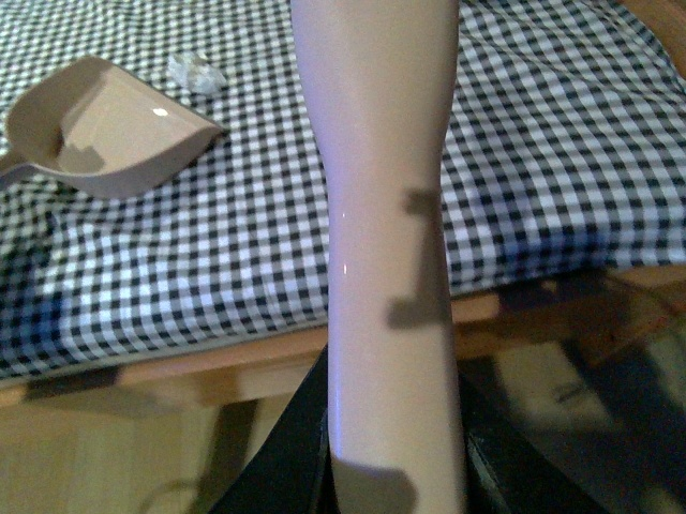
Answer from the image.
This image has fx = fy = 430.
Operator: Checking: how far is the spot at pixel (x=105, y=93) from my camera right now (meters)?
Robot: 0.552
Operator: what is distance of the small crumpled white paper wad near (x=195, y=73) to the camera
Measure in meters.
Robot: 0.524
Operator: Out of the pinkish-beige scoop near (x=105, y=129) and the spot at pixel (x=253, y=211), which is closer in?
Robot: spot at pixel (x=253, y=211)
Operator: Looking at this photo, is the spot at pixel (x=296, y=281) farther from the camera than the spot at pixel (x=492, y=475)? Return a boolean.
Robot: True
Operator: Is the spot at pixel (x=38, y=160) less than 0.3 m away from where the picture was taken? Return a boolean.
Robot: False
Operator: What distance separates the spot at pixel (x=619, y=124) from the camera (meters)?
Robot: 0.423
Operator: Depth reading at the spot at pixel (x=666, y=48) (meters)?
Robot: 0.473
